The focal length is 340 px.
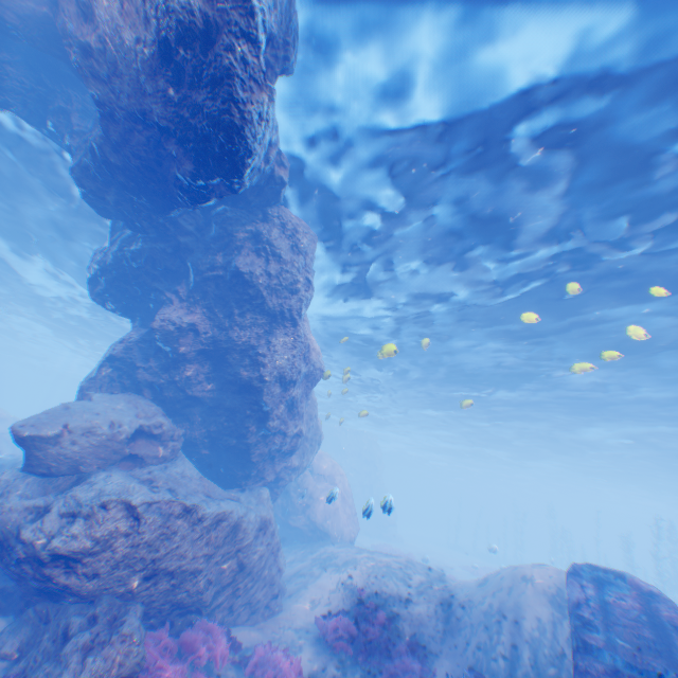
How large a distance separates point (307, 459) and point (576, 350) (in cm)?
1412

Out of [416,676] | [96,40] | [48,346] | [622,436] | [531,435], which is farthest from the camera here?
[48,346]

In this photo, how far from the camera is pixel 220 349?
10.9 meters

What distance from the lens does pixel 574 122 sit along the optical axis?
24.9 feet

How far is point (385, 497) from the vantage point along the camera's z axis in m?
8.78

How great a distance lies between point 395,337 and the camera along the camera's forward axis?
19516 mm

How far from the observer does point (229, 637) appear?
864 centimetres

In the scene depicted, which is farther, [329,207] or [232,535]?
[329,207]

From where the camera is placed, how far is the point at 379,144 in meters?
9.07

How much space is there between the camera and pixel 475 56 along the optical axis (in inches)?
272

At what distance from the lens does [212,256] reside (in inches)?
417

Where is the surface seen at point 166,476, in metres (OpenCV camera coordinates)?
(-4.69, 3.74, 9.24)

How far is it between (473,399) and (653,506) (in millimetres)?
58458

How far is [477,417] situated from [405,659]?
82.3ft

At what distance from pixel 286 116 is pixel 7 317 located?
41.4 metres

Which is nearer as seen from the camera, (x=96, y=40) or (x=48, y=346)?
(x=96, y=40)

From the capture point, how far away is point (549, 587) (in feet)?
31.6

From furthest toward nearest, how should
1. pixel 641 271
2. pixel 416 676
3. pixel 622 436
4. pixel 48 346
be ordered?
pixel 48 346
pixel 622 436
pixel 641 271
pixel 416 676

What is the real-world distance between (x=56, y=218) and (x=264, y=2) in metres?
15.9

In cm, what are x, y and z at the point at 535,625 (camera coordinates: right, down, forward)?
(512, 747, 884)

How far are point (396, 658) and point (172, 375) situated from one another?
1018 centimetres

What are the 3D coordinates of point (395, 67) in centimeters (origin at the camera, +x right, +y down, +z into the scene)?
(123, -591, 738)

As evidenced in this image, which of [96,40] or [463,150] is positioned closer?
[96,40]
